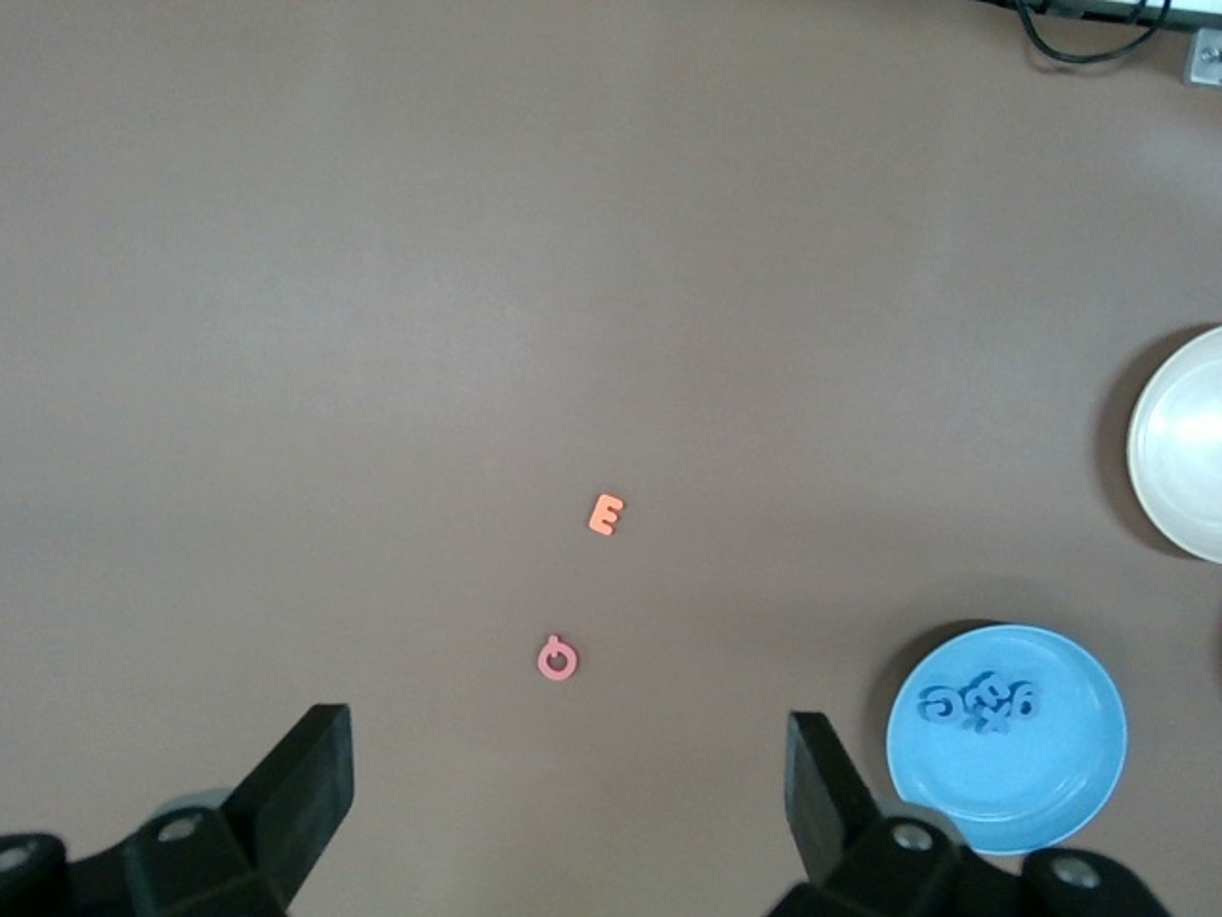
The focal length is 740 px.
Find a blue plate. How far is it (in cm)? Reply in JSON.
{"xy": [1032, 803], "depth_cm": 63.1}
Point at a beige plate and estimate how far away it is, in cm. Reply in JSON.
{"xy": [1180, 449], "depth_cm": 60.7}
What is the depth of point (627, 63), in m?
0.60
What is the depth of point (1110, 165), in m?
0.60
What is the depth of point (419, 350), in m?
0.62
